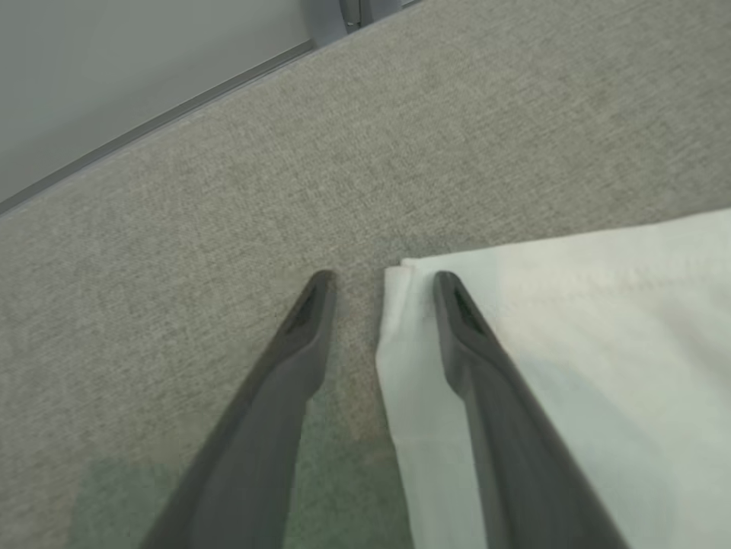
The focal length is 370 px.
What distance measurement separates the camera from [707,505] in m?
0.082

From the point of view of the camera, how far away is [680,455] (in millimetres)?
86

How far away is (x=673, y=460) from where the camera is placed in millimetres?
86

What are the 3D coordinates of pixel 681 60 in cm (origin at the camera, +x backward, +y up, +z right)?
(-11.3, 7.0, 10.4)

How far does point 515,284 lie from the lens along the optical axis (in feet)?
0.338

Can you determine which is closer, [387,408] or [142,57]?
[387,408]

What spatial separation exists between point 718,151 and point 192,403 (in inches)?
6.61

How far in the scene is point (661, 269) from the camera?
0.320ft

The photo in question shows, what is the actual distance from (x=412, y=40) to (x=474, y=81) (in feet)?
0.092

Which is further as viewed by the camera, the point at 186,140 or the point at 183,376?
the point at 186,140

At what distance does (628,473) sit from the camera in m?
0.086

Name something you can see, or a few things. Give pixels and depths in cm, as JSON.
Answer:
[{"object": "white sleeve", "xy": [648, 343], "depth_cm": 9.7}]

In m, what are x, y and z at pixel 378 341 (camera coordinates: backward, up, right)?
(-0.104, -0.018, 0.004)

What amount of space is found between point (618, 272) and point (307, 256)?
86 millimetres

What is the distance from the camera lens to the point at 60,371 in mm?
107

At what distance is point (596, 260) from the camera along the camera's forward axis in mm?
98

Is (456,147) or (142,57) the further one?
(142,57)
